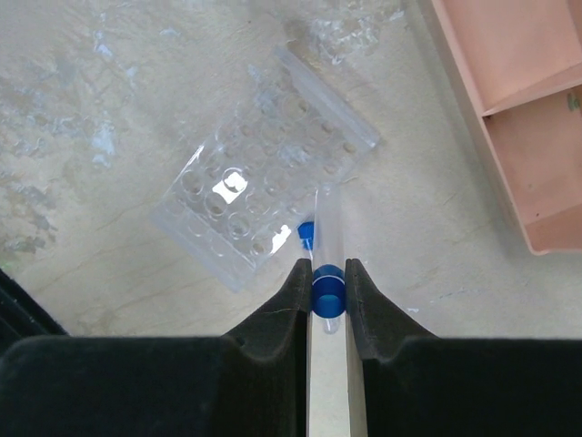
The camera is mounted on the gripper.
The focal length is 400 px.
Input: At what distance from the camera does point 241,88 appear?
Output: 25.7 cm
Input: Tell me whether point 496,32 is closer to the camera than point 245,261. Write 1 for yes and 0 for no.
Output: 1
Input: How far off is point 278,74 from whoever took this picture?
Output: 24.9 cm
